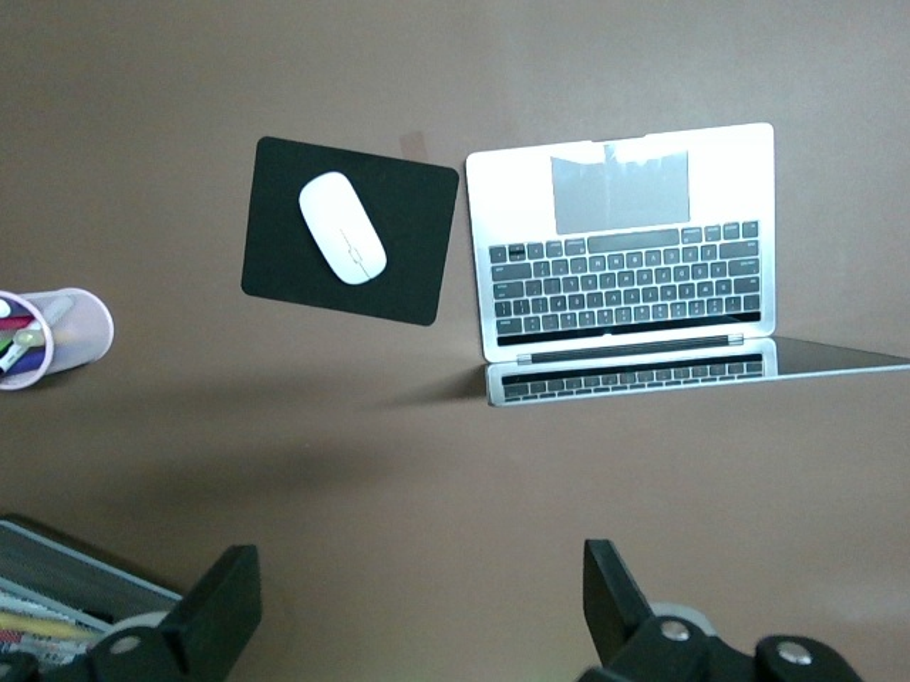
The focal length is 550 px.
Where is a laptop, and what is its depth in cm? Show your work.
Location: (623, 252)
Edges: (477, 279), (774, 251)
Size in the image = sqrt((774 - 477)^2 + (279 - 251)^2) = 298 px
Actual size ≈ 30.0 cm
Depth = focal length * actual size / size in the image = 550 * 30.0 / 298 = 55.4 cm
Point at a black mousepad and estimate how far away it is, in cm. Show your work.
Location: (405, 195)
Edges: (250, 215), (447, 248)
Size in the image = sqrt((447 - 250)^2 + (248 - 215)^2) = 200 px
Actual size ≈ 20.4 cm
Depth = focal length * actual size / size in the image = 550 * 20.4 / 200 = 56.1 cm
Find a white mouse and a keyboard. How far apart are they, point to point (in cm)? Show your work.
White mouse: pixel (333, 212), depth ≈ 53.6 cm
Keyboard: pixel (570, 287), depth ≈ 55.9 cm
Difference in the image plane ≈ 24.6 cm
Depth difference = 55.9 - 53.6 = 2.3 cm
Total distance = sqrt(difference in the image plane^2 + depth difference^2) = sqrt(24.6^2 + 2.3^2) = 24.7 cm
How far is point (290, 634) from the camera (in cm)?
63.7
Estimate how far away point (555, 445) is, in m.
0.593
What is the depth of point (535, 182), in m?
0.544
